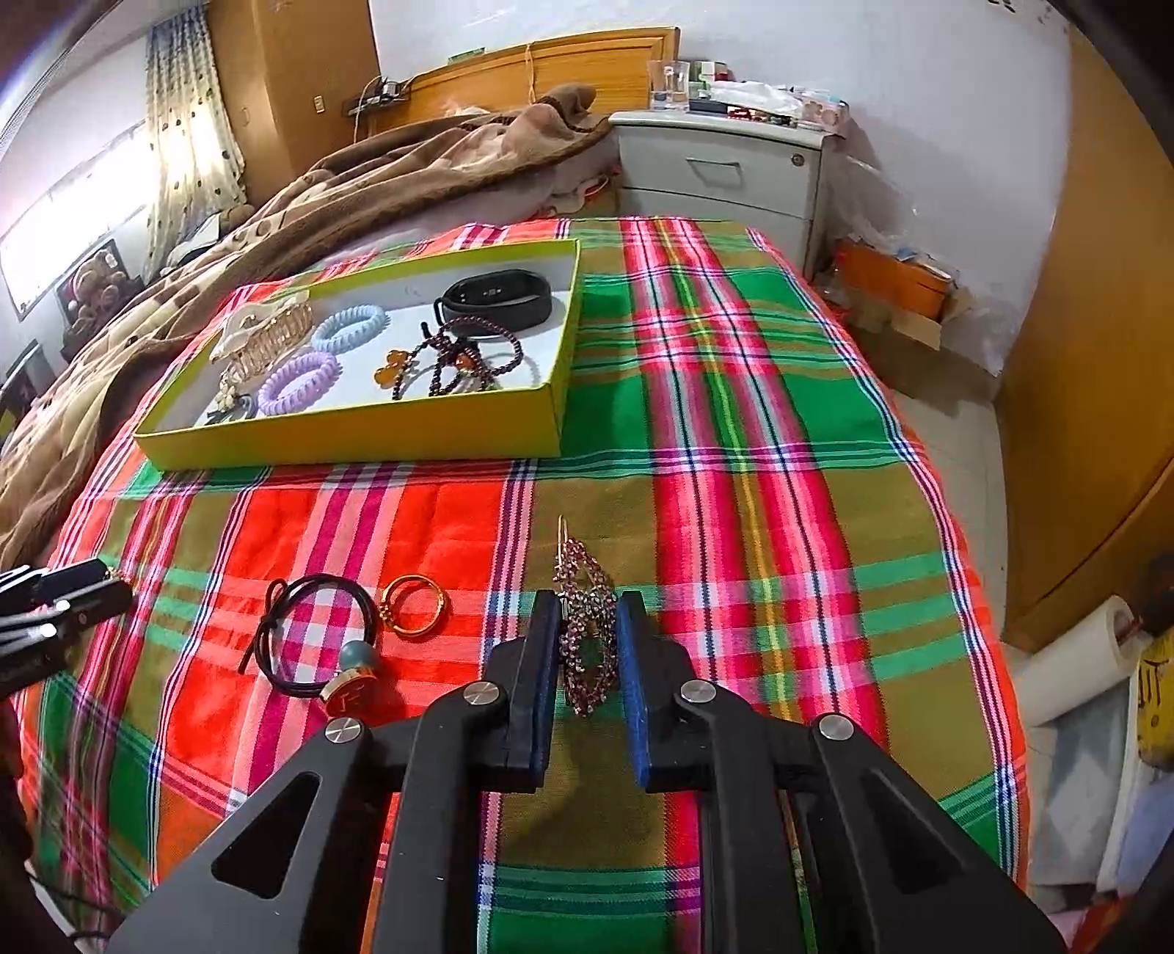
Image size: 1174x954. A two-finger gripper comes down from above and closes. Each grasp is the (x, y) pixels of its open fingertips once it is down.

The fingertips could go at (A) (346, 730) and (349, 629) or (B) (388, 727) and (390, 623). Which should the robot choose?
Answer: A

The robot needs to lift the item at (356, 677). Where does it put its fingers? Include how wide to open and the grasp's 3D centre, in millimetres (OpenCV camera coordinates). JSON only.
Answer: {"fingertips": [[318, 634], [356, 742]], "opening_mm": 41, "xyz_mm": [-78, 60, 116]}

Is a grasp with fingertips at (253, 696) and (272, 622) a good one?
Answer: No

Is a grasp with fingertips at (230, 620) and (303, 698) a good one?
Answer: No

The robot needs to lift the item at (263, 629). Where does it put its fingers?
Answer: [[228, 675], [295, 631]]

